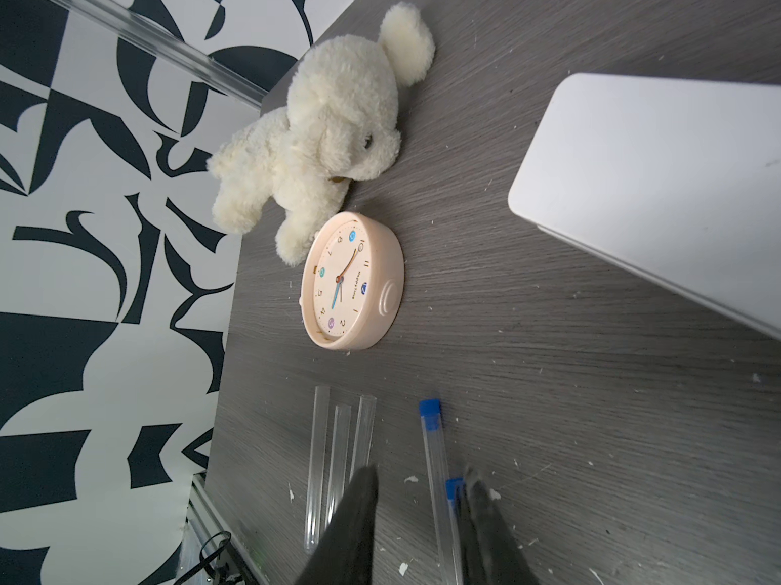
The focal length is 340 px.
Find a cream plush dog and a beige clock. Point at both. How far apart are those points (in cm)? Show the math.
Cream plush dog: at (328, 140), depth: about 27.5 cm
Beige clock: at (352, 285), depth: about 30.5 cm
Difference in the image plane: about 11.0 cm
Depth difference = 30.5 - 27.5 = 3.0 cm
Total distance = sqrt(difference in the image plane^2 + depth difference^2) = sqrt(11.0^2 + 3.0^2) = 11.4 cm
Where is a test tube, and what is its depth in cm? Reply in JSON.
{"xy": [429, 408], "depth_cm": 24.7}
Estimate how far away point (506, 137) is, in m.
0.250
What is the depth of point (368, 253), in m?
0.293
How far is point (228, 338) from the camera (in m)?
0.648
